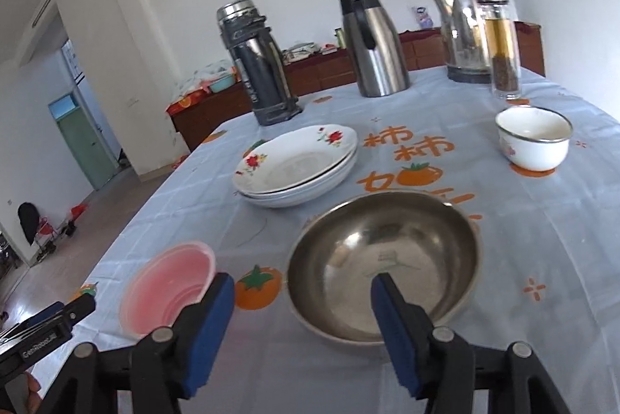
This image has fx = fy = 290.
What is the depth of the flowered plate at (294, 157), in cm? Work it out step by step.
Physical size: about 17.8 cm
Edges: (234, 185), (354, 131)
Size in pixels = sqrt((354 - 234)^2 + (185 - 131)^2) = 132 px
Depth = focal length * physical size / size in pixels = 290 * 17.8 / 132 = 39.1 cm
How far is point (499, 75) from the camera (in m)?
0.398
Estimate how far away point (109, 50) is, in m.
2.668
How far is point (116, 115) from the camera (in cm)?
329.5
